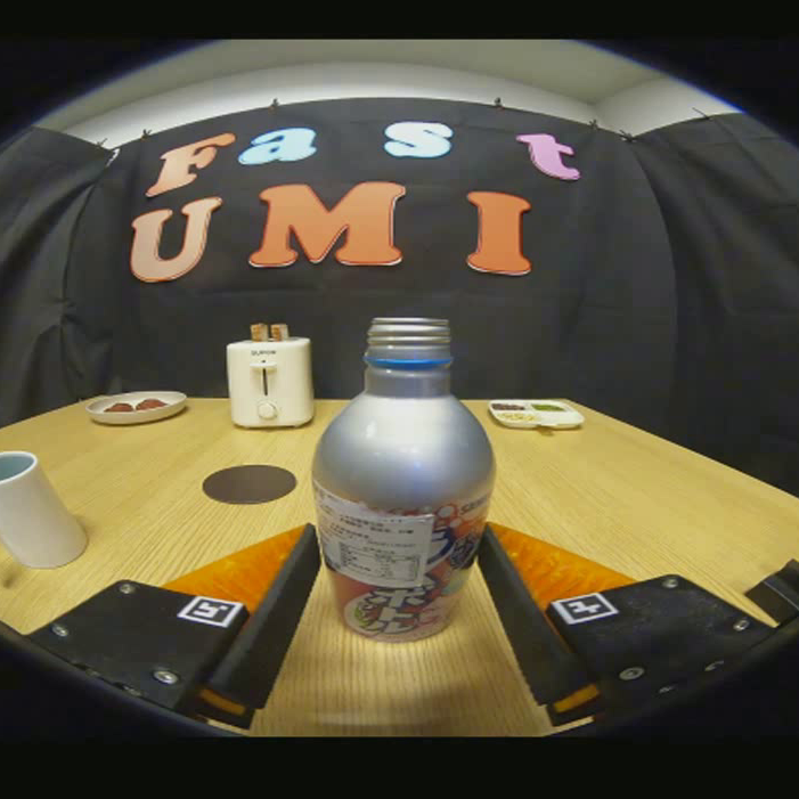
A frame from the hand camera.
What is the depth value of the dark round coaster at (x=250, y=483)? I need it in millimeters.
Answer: About 348 mm
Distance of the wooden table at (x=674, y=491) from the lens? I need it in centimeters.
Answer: About 29.5 cm
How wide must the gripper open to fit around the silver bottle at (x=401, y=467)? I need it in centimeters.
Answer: About 6.3 cm
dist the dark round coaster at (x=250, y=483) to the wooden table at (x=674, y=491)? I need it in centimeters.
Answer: About 45.9 cm
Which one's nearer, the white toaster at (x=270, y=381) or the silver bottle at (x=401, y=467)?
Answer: The silver bottle
